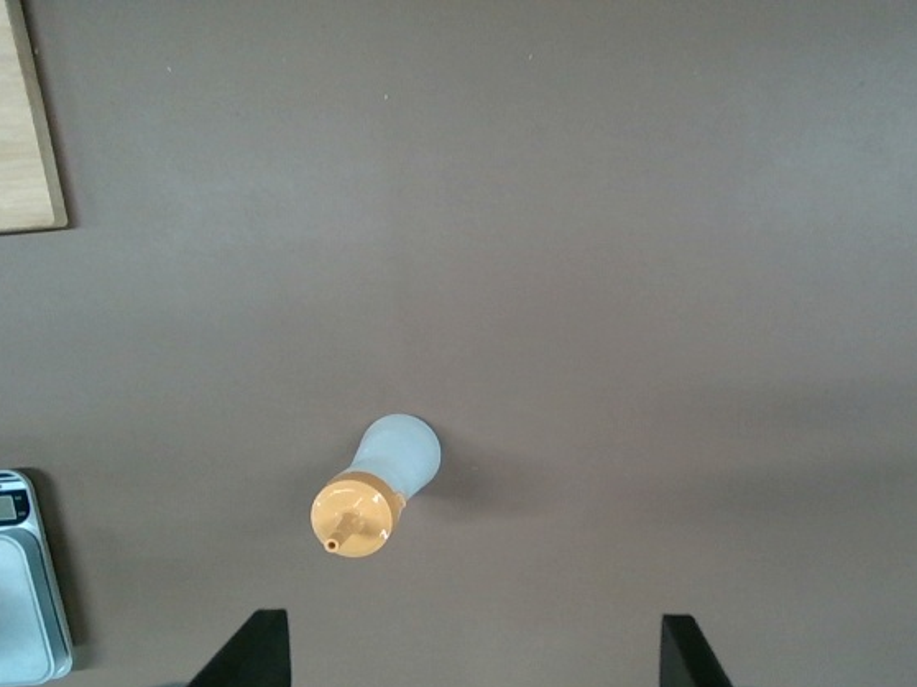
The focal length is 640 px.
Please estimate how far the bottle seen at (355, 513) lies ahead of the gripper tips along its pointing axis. about 9.2 inches
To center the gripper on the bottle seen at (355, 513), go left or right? left
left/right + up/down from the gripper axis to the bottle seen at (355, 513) 3.6 inches to the left, 1.6 inches down
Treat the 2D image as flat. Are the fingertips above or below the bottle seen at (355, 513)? below
